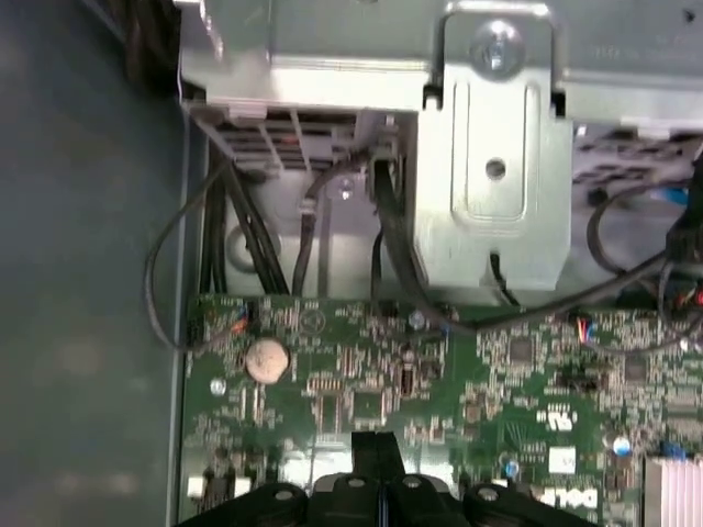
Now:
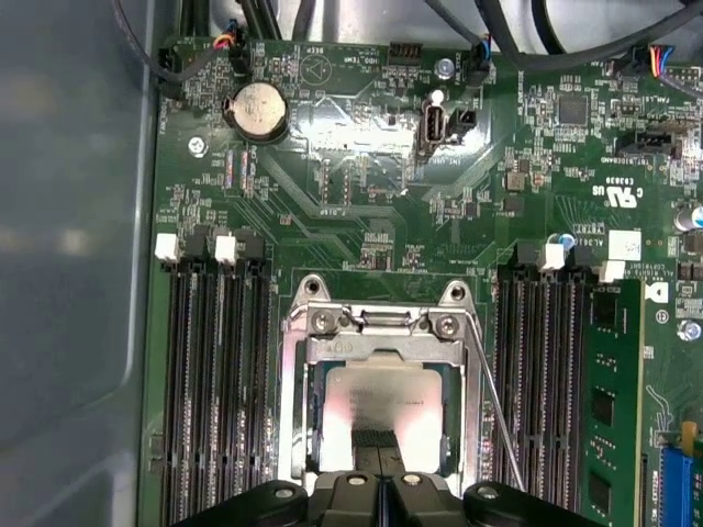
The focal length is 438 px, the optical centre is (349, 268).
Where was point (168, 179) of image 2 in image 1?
[194, 412]
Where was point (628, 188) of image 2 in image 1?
[565, 413]
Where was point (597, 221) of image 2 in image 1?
[539, 441]
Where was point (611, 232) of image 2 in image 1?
[551, 449]
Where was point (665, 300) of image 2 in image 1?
[594, 504]
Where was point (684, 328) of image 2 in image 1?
out of view
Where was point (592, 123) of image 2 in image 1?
[537, 361]
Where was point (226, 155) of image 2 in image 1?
[241, 392]
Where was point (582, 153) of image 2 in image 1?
[528, 385]
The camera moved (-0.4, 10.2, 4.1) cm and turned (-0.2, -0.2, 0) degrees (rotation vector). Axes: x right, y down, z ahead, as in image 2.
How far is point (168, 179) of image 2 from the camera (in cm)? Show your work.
Same point in image 1: (194, 412)
Lens distortion: small
Corrected for the turn = (194, 412) rotated by (0.2, 0.2, 0) degrees = (196, 410)
Shift in y = 410 - 179 = 231 px
Pixels from centre = 410 - 268 = 142 px
Depth = (focal length × move down - pixels from centre × move ahead) / shift = (438 × 10.2 - 142 × 4.1) / 231 = (4467.6 - 582.2) / 231 = 3885.4 / 231 = 16.8 cm
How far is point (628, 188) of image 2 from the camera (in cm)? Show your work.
Same point in image 1: (565, 413)
Lens distortion: small
Corrected for the turn = (565, 413) rotated by (0.2, 0.2, 0) degrees = (567, 412)
Shift in y = 412 - 188 = 224 px
Pixels from centre = 412 - 268 = 144 px
Depth = (focal length × move down - pixels from centre × move ahead) / shift = (438 × 10.2 - 144 × 4.1) / 224 = (4467.6 - 590.4) / 224 = 3877.2 / 224 = 17.3 cm
